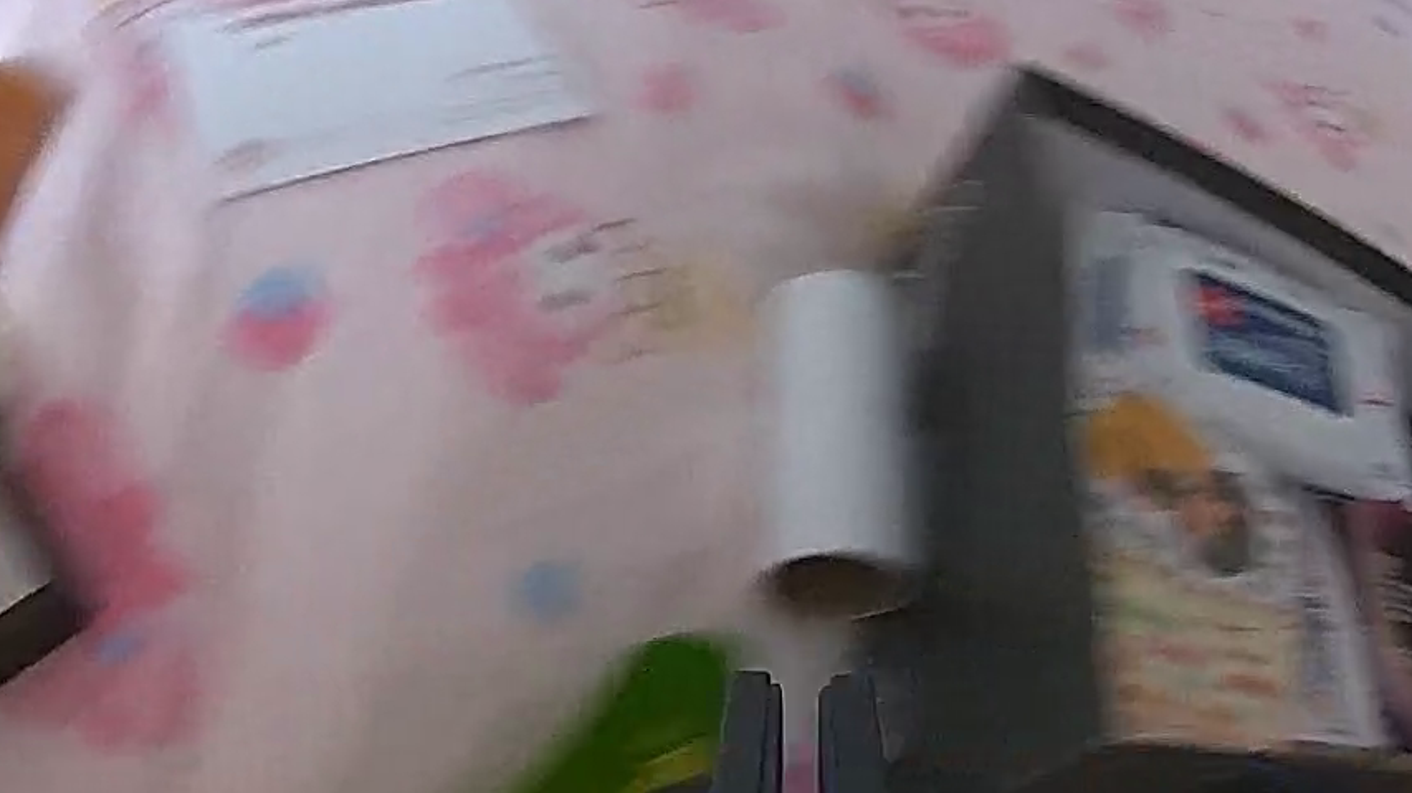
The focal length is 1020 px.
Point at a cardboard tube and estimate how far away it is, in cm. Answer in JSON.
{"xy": [829, 443], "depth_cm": 28.2}
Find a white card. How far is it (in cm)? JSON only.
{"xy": [384, 99], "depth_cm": 30.4}
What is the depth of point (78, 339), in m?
0.220
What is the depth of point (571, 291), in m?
0.298
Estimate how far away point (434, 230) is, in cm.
28.8
